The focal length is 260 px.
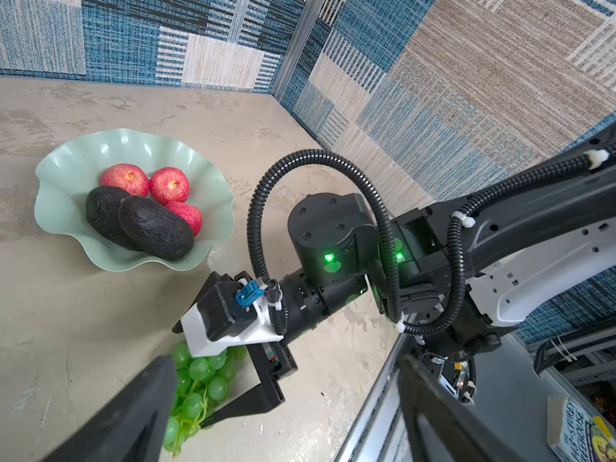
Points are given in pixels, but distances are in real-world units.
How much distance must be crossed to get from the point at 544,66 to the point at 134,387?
76.7 cm

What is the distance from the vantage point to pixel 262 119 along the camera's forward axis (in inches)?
28.38

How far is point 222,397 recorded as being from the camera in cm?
24.6

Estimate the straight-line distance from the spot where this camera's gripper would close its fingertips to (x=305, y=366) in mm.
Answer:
292

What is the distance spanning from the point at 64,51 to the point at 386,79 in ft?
2.36

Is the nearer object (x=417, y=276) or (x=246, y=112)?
(x=417, y=276)

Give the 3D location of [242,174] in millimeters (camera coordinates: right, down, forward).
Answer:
(-140, -112, 532)

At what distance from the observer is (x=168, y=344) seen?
285 millimetres

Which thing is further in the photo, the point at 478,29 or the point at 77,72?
the point at 478,29

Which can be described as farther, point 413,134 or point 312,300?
point 413,134

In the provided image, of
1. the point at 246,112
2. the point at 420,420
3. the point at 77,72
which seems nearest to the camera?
the point at 420,420

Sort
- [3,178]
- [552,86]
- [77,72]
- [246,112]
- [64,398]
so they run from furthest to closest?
[246,112]
[552,86]
[77,72]
[3,178]
[64,398]

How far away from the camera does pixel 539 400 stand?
0.59 m

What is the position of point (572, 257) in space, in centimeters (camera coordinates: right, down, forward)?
(29.5, 2.7, 32.0)

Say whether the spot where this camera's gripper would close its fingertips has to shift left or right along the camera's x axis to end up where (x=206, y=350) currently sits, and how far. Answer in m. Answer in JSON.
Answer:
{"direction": "left", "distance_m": 0.063}

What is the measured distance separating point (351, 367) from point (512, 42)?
0.66 meters

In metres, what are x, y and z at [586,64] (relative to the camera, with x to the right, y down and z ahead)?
(0.499, -0.282, 0.506)

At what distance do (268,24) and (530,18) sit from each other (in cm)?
58.8

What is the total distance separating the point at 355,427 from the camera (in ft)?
1.14

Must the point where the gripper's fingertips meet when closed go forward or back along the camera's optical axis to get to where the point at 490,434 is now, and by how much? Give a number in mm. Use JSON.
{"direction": "back", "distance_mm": 30}

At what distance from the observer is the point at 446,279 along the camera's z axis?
25.1 centimetres

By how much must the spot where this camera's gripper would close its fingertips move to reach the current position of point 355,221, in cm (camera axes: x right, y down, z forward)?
(4.6, -5.5, 11.5)

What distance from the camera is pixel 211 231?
367mm

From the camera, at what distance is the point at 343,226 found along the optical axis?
0.21 metres

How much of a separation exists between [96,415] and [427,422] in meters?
0.09

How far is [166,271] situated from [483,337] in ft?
1.53

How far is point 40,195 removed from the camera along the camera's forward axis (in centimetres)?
24.2
